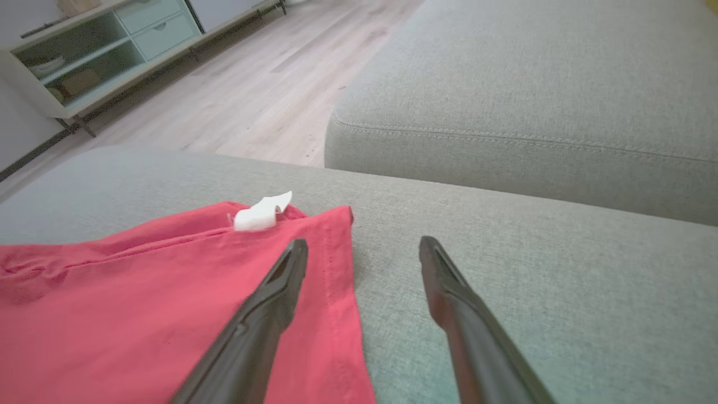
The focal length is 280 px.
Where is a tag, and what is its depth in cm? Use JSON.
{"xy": [261, 212], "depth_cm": 17.2}
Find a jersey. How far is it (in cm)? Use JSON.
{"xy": [141, 314], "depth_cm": 14.4}
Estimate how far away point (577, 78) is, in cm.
30.2
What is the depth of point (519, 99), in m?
0.307
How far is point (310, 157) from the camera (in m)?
0.938
